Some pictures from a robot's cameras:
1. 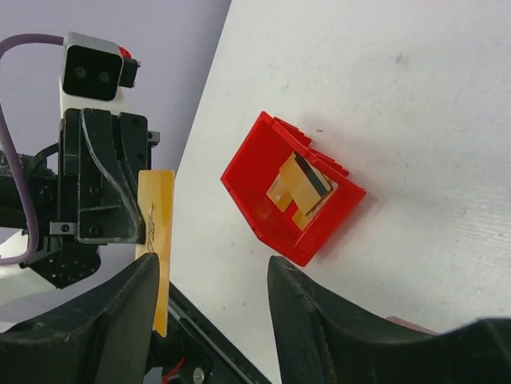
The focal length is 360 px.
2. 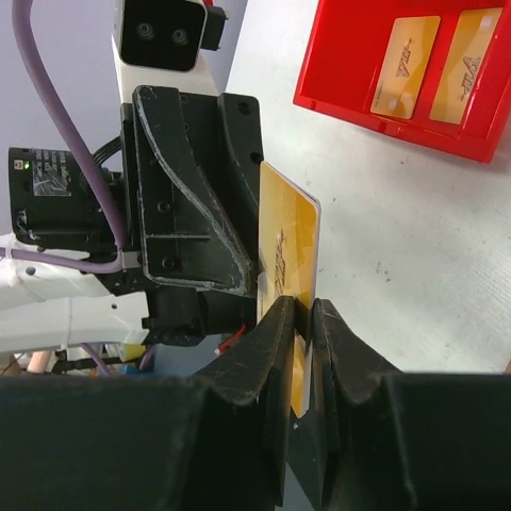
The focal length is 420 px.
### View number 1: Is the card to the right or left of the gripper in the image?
left

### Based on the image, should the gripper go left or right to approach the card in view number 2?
right

